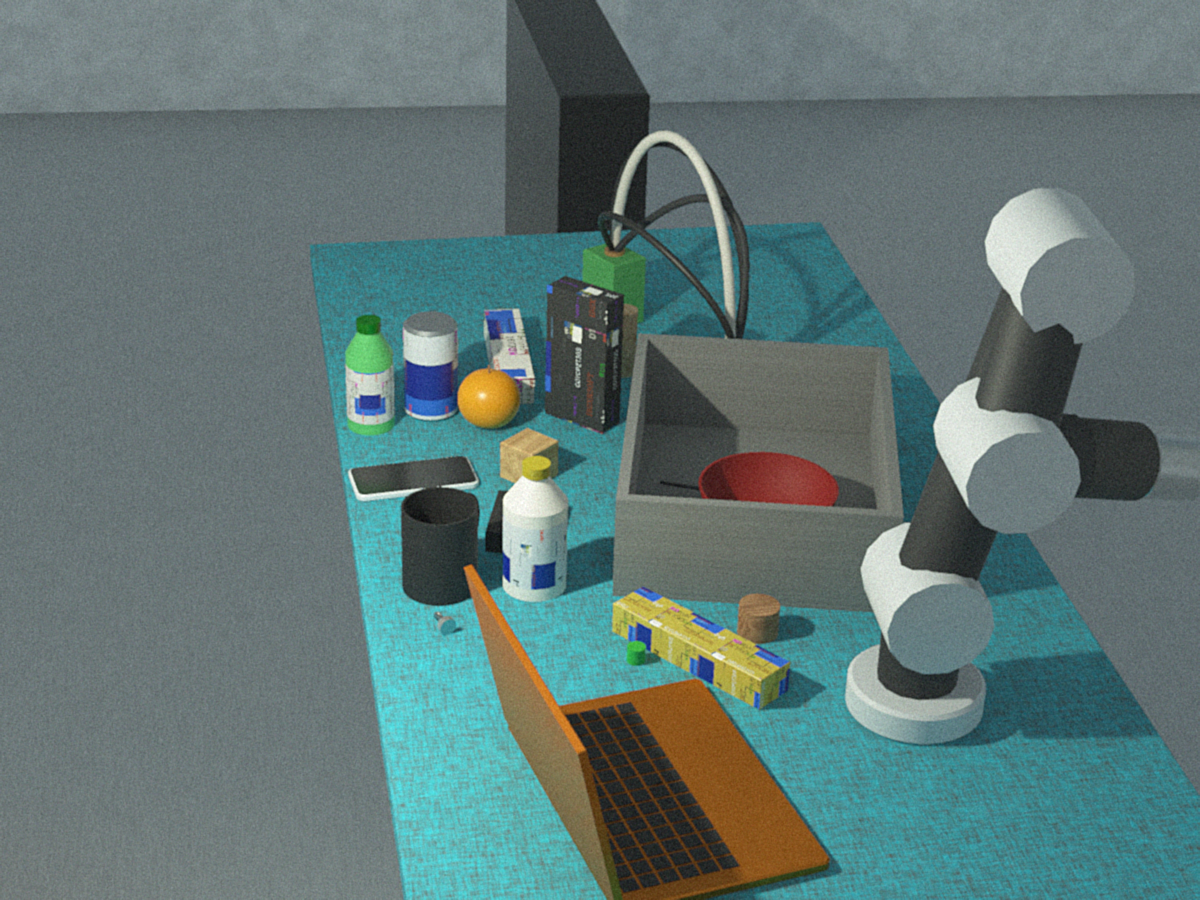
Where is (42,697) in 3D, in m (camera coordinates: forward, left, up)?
(3.450, 0.874, -0.388)

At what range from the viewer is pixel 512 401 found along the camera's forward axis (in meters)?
2.657

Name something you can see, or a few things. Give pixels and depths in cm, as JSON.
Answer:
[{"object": "cylinder", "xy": [758, 618], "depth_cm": 227.6}, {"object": "phone", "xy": [411, 477], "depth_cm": 256.0}]

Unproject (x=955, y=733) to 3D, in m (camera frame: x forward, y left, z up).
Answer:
(2.145, -0.346, -0.276)

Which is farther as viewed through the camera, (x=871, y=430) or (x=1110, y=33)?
(x=1110, y=33)

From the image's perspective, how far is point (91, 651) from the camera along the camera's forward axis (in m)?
3.564

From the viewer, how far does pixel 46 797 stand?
10.604 ft

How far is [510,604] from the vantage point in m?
2.344

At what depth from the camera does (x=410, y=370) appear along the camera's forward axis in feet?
8.760

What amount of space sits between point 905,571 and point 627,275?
0.914 metres

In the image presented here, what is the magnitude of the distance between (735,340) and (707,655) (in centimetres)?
55.3

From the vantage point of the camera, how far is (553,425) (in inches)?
106.24

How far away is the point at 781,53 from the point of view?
5870 millimetres

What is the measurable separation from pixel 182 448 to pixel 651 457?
175.4 centimetres

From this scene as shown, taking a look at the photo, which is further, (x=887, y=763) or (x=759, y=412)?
(x=759, y=412)

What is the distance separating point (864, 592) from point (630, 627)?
0.258 metres

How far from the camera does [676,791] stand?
2.049m

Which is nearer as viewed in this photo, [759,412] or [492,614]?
[492,614]
